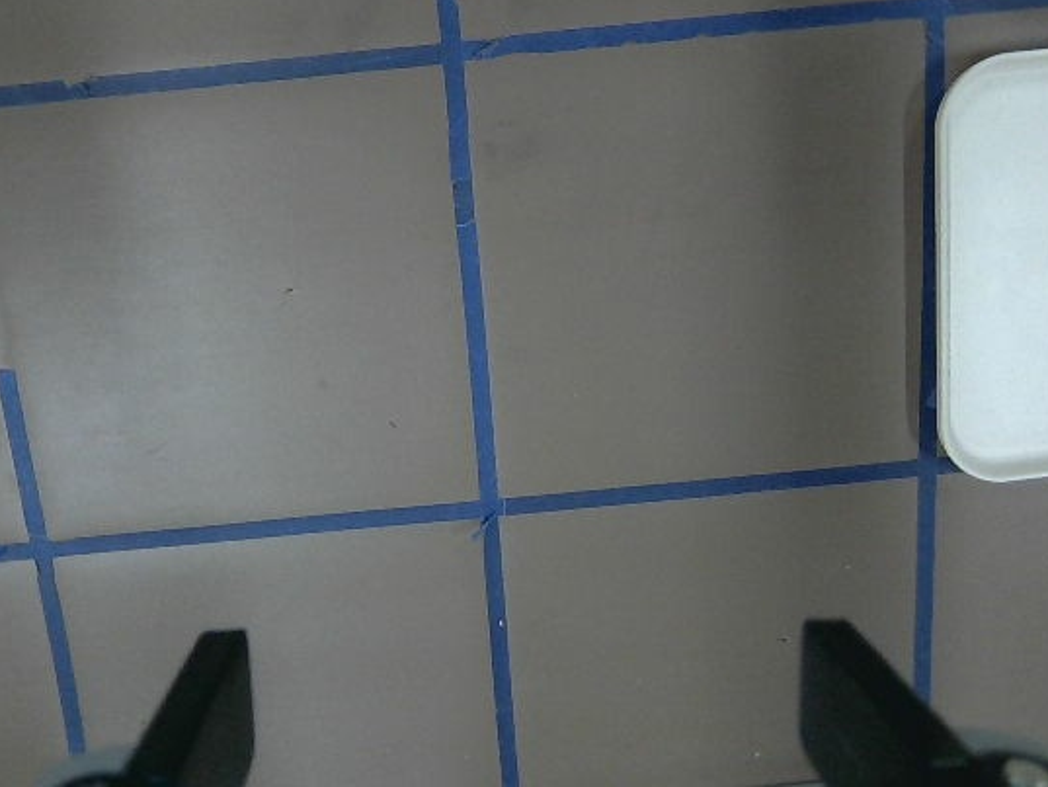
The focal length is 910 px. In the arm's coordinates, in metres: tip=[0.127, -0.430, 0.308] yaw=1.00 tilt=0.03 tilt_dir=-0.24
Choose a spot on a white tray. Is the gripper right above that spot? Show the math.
White tray: at (1006, 118)
Going straight down, the gripper lands at: (470, 343)
Gap right in the picture: about 0.270 m
Gap up in the picture: about 0.108 m
Picture right, in the arm's axes = (cos(yaw), sin(yaw)) = (cos(1.00), sin(1.00)) = (0.540, 0.841)
Picture up, in the arm's axes = (-sin(yaw), cos(yaw)) = (-0.841, 0.540)
Move = gap right * picture right + gap up * picture up = 0.270 * (0.540, 0.841) + 0.108 * (-0.841, 0.540) = (0.055, 0.285) m
Goal = tip + move = (0.127, -0.430) + (0.055, 0.285) = (0.182, -0.145) m
Distance to move = sqrt(0.055^2 + 0.285^2) = 0.290 m
Lined up (within 0.02 m)? 0.290 >= 0.02, so no
